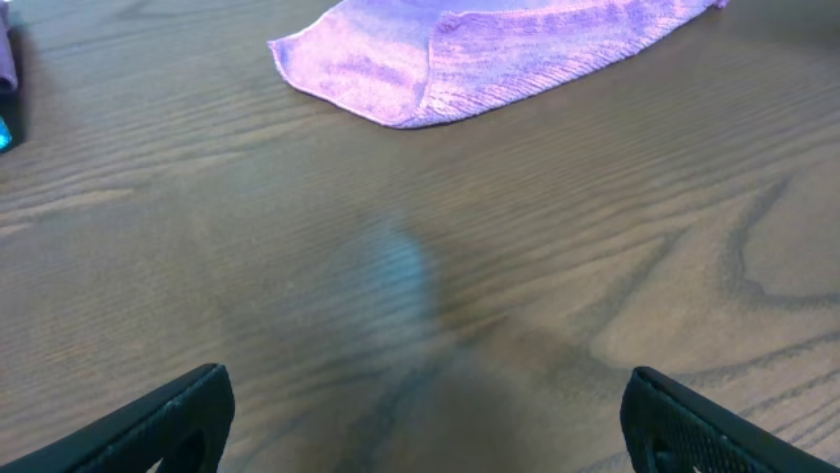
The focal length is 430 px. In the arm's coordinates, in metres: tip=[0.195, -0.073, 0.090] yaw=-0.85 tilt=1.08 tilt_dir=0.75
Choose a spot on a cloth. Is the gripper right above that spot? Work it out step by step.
Cloth: at (418, 63)
Going straight down, the gripper lands at: (432, 459)
Offset right in the image ≈ -0.010 m
Offset up in the image ≈ 0.266 m
Image right, in the arm's axes = (cos(yaw), sin(yaw)) = (cos(-0.85), sin(-0.85)) = (0.660, -0.751)
Image up, in the arm's axes = (-sin(yaw), cos(yaw)) = (0.751, 0.660)
Move = offset right · image right + offset up · image up = -0.010 · (0.660, -0.751) + 0.266 · (0.751, 0.660) = (0.193, 0.183) m
Target = tip + move = (0.195, -0.073) + (0.193, 0.183) = (0.388, 0.110) m
Distance to move = √(0.193² + 0.183²) = 0.266 m
Lined up (within 0.02 m)? 0.266 ≥ 0.02, so no
